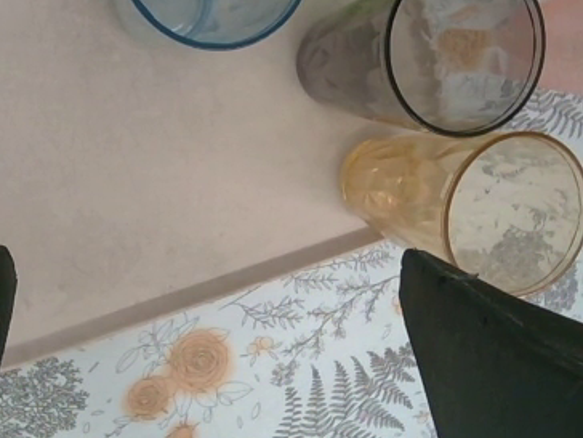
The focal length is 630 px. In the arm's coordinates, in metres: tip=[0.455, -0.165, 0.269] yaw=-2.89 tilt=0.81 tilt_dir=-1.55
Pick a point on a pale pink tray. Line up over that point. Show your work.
Pale pink tray: at (149, 183)
Going straight down, the gripper lands at: (118, 178)
Offset right in the image ≈ 0.020 m
Offset up in the image ≈ -0.004 m
Image right, in the arm's axes = (cos(yaw), sin(yaw)) = (cos(-2.89), sin(-2.89)) = (-0.969, -0.249)
Image up, in the arm's axes = (-sin(yaw), cos(yaw)) = (0.249, -0.969)
Move = offset right × image right + offset up × image up = 0.020 × (-0.969, -0.249) + (-0.004) × (0.249, -0.969) = (-0.020, -0.001) m
Target = tip + move = (0.455, -0.165) + (-0.020, -0.001) = (0.435, -0.166) m
Length of the move = √((-0.020)² + (-0.001)²) = 0.02002 m
Already lined up (within 0.02 m)? 0.02002 ≥ 0.02, so no
